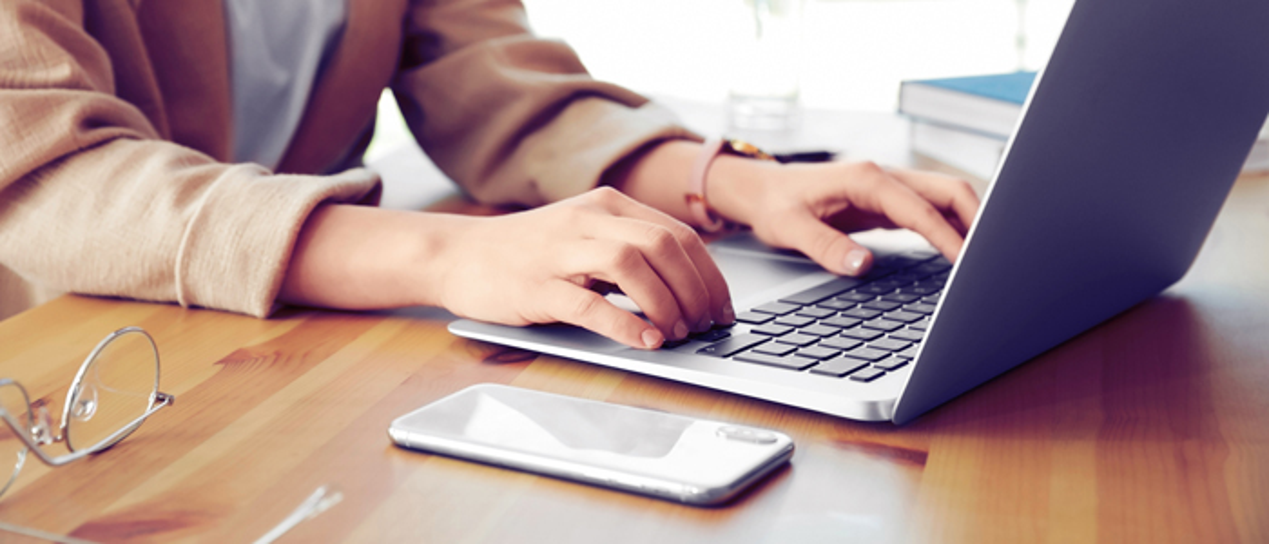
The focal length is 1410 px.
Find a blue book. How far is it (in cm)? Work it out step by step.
Position in the image: (968, 102)
Edges: (900, 102), (1025, 100)
Apparent size = √((1025 − 900)² + (102 − 100)²) = 125 px
True size ≈ 9.0 cm
Distance from the camera = focal length × true size / apparent size = 1410 × 9.0 / 125 = 101.5 cm
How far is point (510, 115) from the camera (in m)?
0.926
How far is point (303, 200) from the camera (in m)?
0.678
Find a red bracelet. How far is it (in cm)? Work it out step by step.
Position in the image: (704, 171)
Edges: (697, 222), (731, 140)
Apparent size = √((731 − 697)² + (222 − 140)²) = 89 px
True size ≈ 5.3 cm
Distance from the camera = focal length × true size / apparent size = 1410 × 5.3 / 89 = 84.0 cm
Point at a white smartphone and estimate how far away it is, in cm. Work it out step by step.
Position in the image: (595, 443)
Edges: (399, 417), (787, 461)
Apparent size = √((787 − 399)² + (461 − 417)²) = 390 px
True size ≈ 14.4 cm
Distance from the camera = focal length × true size / apparent size = 1410 × 14.4 / 390 = 52.1 cm
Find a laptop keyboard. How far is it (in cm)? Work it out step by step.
Position in the image: (838, 323)
Edges: (668, 345), (939, 294)
Apparent size = √((939 − 668)² + (345 − 294)²) = 276 px
True size ≈ 12.3 cm
Distance from the camera = focal length × true size / apparent size = 1410 × 12.3 / 276 = 62.8 cm
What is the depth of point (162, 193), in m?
0.676
